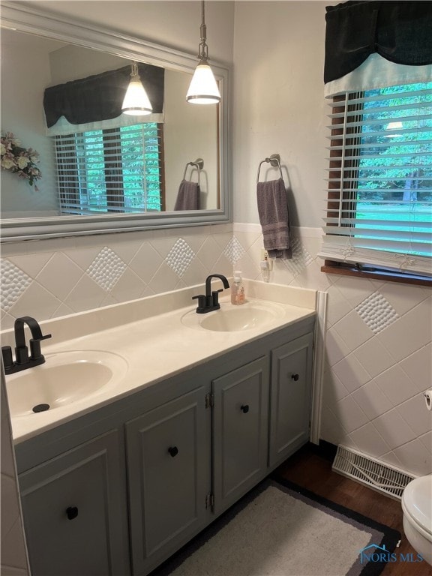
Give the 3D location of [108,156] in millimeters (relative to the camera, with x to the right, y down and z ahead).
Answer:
(-462, -565, 1768)

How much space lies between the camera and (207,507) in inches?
67.1

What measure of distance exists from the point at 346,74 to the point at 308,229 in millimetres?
721

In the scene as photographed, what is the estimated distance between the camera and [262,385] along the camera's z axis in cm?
190

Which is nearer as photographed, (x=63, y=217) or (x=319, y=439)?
(x=63, y=217)

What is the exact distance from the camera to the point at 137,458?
1373 millimetres

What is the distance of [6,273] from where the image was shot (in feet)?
4.99

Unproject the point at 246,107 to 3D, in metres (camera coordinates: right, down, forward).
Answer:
(0.17, -0.99, 2.27)

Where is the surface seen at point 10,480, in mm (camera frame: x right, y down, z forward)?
(-337, 315, 675)

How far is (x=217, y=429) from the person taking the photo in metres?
1.69

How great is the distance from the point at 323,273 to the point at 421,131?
0.77 m

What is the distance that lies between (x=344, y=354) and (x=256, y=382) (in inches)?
21.7

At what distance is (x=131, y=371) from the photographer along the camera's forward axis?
4.69 feet

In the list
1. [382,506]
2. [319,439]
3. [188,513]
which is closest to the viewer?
[188,513]

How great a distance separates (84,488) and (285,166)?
172 centimetres

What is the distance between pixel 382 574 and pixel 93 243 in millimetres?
1757

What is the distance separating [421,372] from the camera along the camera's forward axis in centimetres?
186

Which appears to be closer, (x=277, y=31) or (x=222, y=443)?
(x=222, y=443)

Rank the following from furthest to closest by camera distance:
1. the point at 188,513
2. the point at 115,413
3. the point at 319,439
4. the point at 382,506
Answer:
the point at 319,439 → the point at 382,506 → the point at 188,513 → the point at 115,413

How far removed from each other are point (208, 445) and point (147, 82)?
161 cm

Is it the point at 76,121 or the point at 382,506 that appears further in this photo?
the point at 382,506

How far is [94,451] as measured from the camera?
1248 millimetres

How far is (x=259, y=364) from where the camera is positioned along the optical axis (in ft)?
6.09
